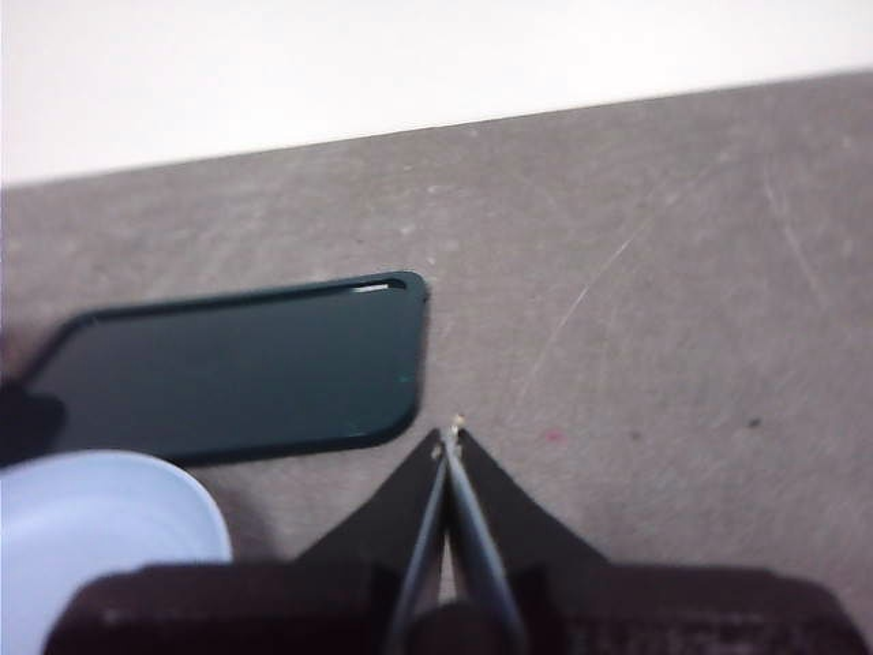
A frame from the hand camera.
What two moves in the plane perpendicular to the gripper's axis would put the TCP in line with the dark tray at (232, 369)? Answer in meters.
0.126 left, then 0.083 down
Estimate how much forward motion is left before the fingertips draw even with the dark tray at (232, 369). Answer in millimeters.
224
